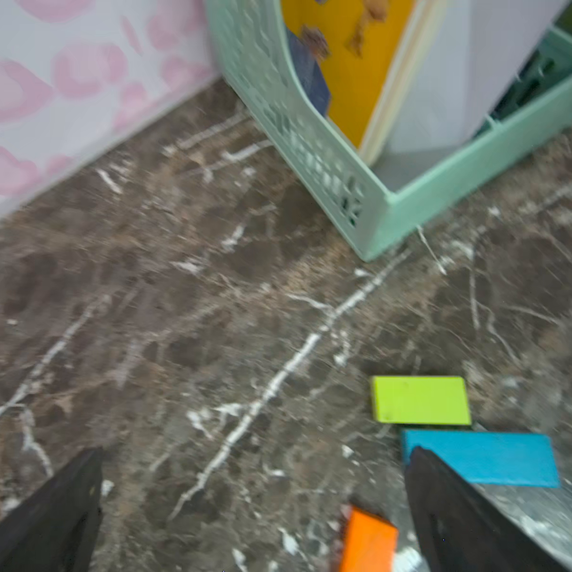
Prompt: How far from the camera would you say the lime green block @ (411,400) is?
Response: 23.0 centimeters

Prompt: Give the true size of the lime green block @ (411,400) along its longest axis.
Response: 6.5 centimeters

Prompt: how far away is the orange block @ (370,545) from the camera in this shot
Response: 21.0 centimeters

